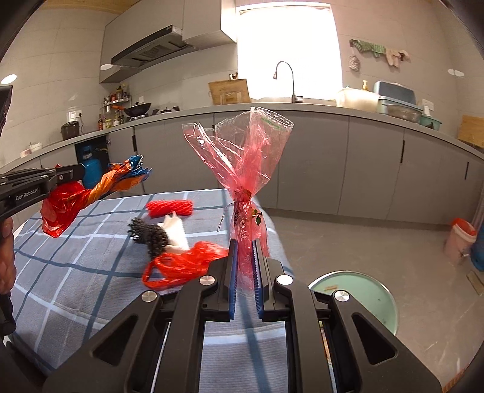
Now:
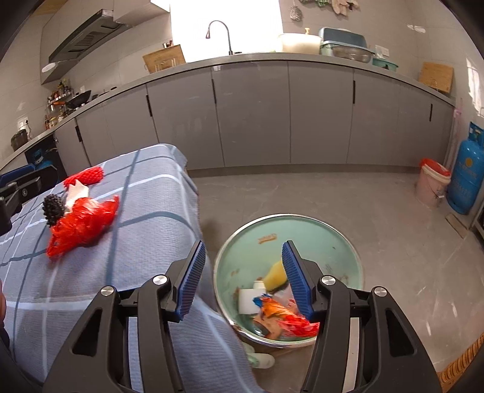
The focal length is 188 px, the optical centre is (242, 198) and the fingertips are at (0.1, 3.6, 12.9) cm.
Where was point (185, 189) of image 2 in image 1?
[279, 241]
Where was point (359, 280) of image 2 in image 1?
[394, 328]
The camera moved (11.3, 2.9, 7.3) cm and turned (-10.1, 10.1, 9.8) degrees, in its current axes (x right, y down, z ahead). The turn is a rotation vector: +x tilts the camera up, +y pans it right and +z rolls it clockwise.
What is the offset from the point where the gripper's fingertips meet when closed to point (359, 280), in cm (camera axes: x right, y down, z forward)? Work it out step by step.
Same point in image 1: (394, 328)
Lens distortion: too large to triangulate
Depth by eye: about 20.9 cm
Right of the camera: about 16.6 cm
Down from the camera: about 11.7 cm
From the fingertips = (right, down, depth) - fingertips = (16.6, 11.7, 20.9) - (0.1, 3.6, 12.9) = (16.5, 8.1, 8.0) cm
Would closing now pinch that exact spot? no
